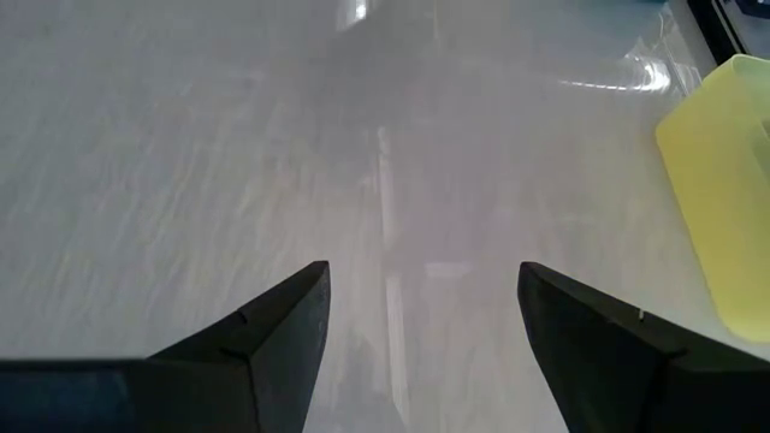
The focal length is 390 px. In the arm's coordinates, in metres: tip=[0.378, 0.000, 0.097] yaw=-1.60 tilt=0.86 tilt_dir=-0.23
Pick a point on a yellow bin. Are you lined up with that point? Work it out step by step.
Yellow bin: pixel (720, 181)
Where the gripper would land, going straight down: (358, 340)
Error right in the image ≈ 0.231 m
Error up in the image ≈ 0.104 m
Image right, in the arm's axes = (cos(yaw), sin(yaw)) = (cos(-1.60), sin(-1.60)) = (-0.029, -1.000)
Image up, in the arm's axes = (-sin(yaw), cos(yaw)) = (1.000, -0.029)
Move = error right · image right + error up · image up = 0.231 · (-0.029, -1.000) + 0.104 · (1.000, -0.029) = (0.097, -0.234) m
New position = tip + move = (0.378, 0.000) + (0.097, -0.234) = (0.475, -0.234) m
Distance to move = √(0.097² + (-0.234)²) = 0.253 m
Lined up (within 0.02 m)? 0.253 ≥ 0.02, so no
